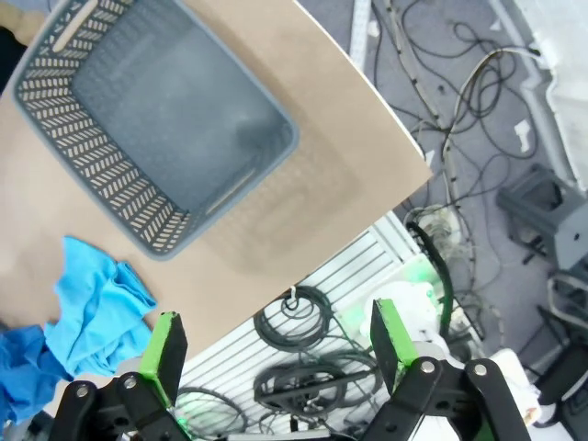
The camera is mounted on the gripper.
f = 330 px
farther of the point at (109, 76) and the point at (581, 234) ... point at (581, 234)
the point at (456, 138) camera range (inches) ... 50.2
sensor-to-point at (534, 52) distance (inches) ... 40.0
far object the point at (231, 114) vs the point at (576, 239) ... point at (576, 239)
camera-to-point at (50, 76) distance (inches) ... 12.6
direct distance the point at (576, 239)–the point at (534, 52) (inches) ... 32.2
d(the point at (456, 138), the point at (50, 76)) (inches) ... 55.2
